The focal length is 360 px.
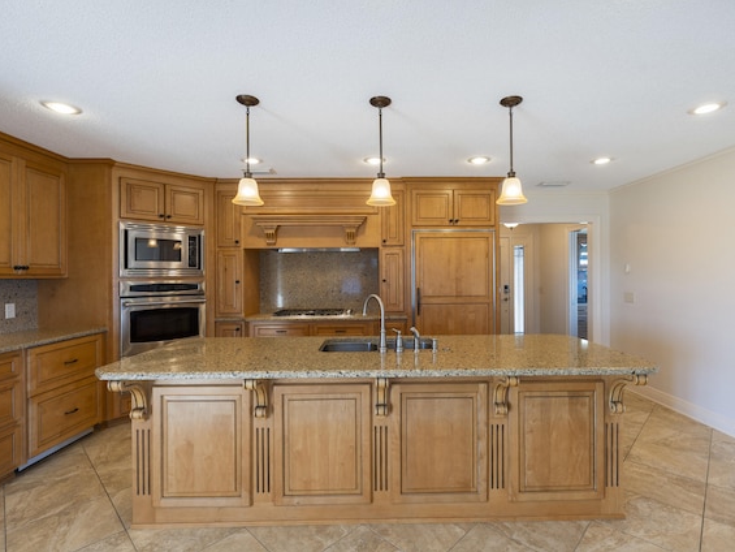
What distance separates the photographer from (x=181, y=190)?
367cm

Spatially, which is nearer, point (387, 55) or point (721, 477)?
point (387, 55)

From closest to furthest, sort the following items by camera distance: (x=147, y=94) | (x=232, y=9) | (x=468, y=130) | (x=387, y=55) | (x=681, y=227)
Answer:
(x=232, y=9), (x=387, y=55), (x=147, y=94), (x=468, y=130), (x=681, y=227)

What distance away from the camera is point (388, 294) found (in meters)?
3.83

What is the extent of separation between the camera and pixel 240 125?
252cm

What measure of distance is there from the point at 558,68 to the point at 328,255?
10.1 feet

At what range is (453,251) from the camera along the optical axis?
3.78m

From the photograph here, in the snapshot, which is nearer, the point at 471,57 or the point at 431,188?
the point at 471,57

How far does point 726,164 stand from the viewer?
2886mm

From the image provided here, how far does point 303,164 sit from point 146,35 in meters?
1.82

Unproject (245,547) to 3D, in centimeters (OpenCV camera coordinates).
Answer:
(-59, 133, 180)

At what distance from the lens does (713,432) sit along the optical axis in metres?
2.91

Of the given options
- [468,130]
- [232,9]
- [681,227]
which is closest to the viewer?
[232,9]

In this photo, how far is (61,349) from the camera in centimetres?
281

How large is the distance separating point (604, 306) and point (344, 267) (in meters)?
3.24

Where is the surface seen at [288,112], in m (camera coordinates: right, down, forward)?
(-0.50, -1.04, 2.32)

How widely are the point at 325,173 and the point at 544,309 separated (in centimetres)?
466

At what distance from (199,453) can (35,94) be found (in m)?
2.19

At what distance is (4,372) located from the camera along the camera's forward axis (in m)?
2.42

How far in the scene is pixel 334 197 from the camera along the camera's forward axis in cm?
386

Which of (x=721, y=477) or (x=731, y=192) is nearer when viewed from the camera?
(x=721, y=477)

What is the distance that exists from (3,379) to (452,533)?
2890mm

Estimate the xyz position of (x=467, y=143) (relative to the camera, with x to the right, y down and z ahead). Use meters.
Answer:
(0.79, -1.04, 2.81)
